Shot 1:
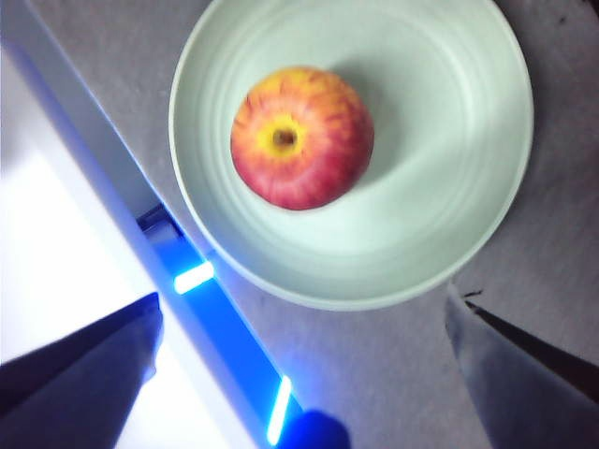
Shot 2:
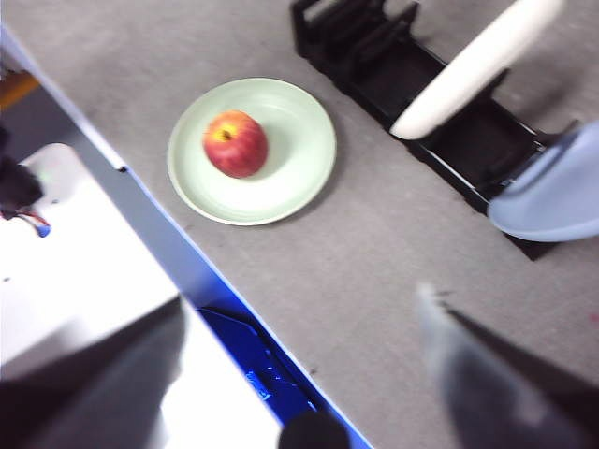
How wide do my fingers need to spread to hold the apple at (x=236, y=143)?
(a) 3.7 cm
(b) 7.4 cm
(b) 7.4 cm
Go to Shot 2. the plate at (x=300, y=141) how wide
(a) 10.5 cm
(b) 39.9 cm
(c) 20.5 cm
(c) 20.5 cm
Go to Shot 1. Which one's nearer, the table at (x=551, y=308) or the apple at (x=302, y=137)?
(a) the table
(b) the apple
(b) the apple
